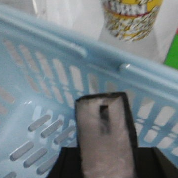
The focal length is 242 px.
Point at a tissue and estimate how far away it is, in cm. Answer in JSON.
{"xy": [105, 145], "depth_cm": 9.8}
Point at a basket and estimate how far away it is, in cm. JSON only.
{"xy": [97, 54], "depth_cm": 20.4}
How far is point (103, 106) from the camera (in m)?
0.103
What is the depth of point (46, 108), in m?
0.368
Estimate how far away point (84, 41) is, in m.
0.203
